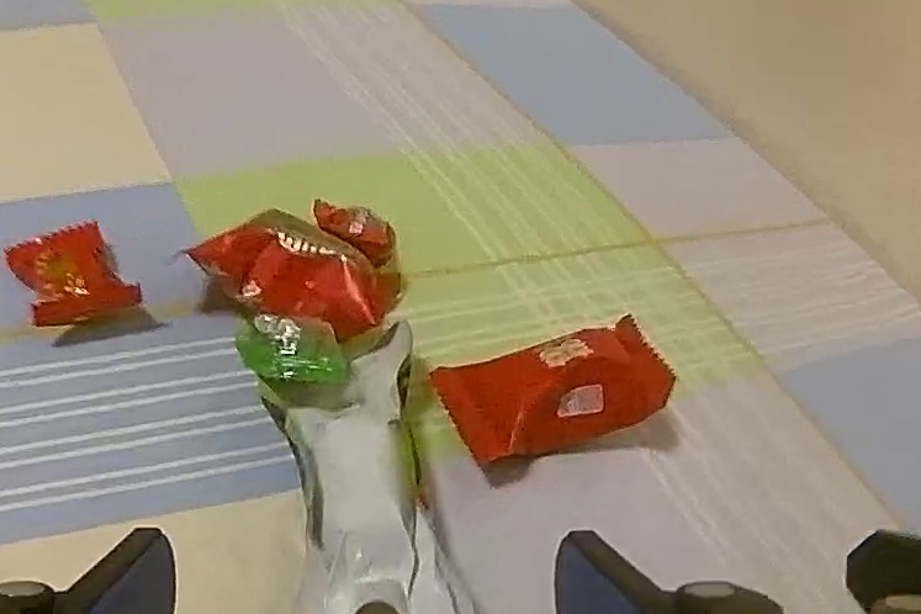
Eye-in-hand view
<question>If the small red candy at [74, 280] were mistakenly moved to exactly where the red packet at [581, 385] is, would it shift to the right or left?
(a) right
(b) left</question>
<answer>(a)</answer>
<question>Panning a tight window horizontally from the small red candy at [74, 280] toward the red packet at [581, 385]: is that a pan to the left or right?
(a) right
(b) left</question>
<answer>(a)</answer>
